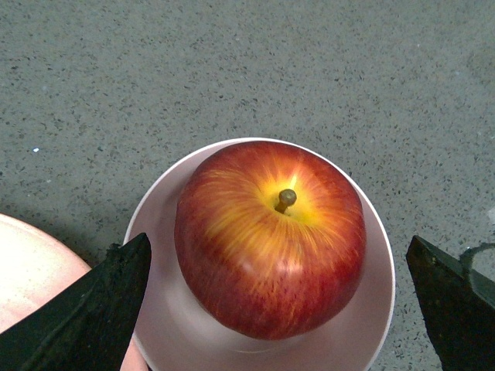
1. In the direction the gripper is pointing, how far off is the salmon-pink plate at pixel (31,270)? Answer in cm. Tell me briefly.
About 2.5 cm along the axis.
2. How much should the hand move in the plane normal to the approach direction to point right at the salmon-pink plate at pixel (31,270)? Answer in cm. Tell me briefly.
Move 11.0 cm left and 3.6 cm down.
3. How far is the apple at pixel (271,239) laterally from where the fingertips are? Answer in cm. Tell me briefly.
For the apple at pixel (271,239): 0.3 cm left.
